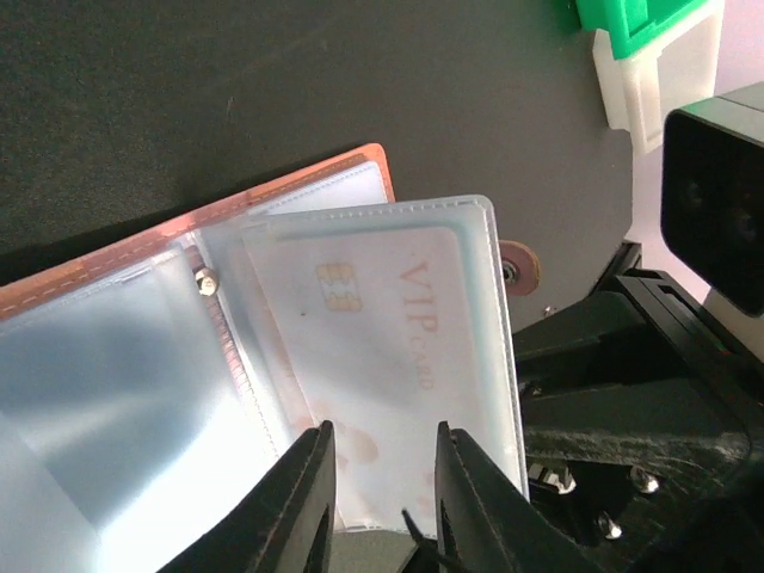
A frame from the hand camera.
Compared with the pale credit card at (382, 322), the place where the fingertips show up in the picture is lower.
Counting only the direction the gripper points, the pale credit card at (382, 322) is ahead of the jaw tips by 11 mm.
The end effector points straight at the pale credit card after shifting 1 mm left and 24 mm up.
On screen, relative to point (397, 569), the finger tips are higher.
